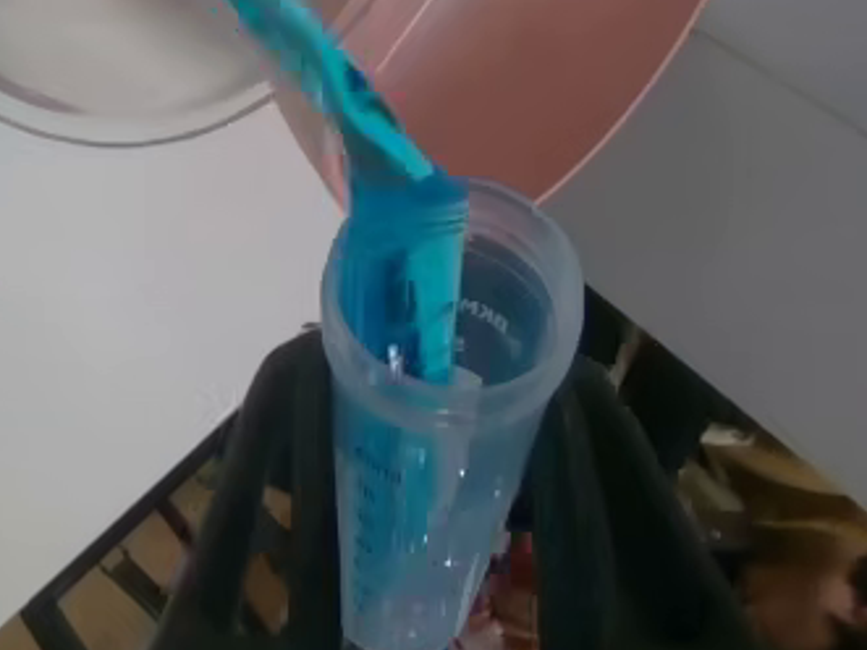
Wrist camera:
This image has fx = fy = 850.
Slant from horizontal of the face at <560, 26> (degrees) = 64
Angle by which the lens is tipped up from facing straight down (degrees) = 66
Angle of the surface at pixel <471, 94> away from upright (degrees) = 27
